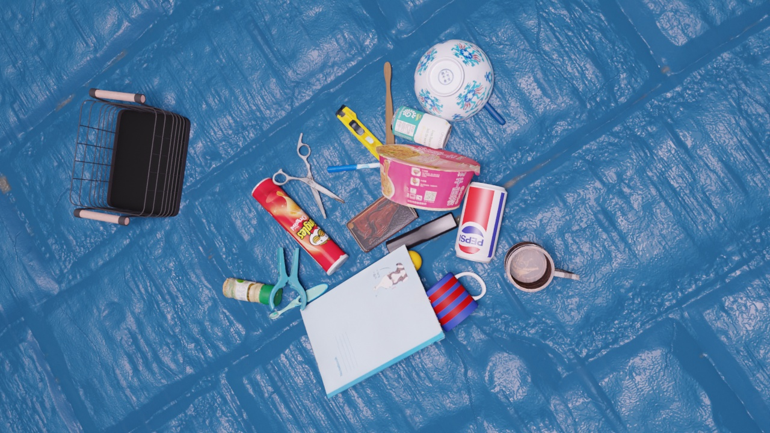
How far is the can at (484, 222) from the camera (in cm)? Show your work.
Edges: (487, 184), (472, 260)
Actual span across the view ≈ 13.7 cm
Span in the image = √((487 − 472)² + (260 − 184)²) = 77 px
Focal length ≈ 550 px
Distance from the camera = focal length × actual span ÷ span in the image = 550 × 13.7 ÷ 77 = 97.9 cm
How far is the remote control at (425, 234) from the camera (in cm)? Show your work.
Edges: (387, 250), (454, 219)
Actual span across the view ≈ 13.6 cm
Span in the image = √((454 − 387)² + (250 − 219)²) = 74 px
Distance from the camera = focal length × actual span ÷ span in the image = 550 × 13.6 ÷ 74 = 101.1 cm
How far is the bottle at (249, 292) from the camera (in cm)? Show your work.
Edges: (222, 286), (282, 297)
Actual span across the view ≈ 11.7 cm
Span in the image = √((282 − 222)² + (297 − 286)²) = 61 px
Distance from the camera = focal length × actual span ÷ span in the image = 550 × 11.7 ÷ 61 = 105.5 cm
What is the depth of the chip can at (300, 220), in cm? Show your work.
Edges: (258, 182), (339, 266)
Actual span across the view ≈ 21.9 cm
Span in the image = √((339 − 258)² + (266 − 182)²) = 117 px
Distance from the camera = focal length × actual span ÷ span in the image = 550 × 21.9 ÷ 117 = 102.9 cm
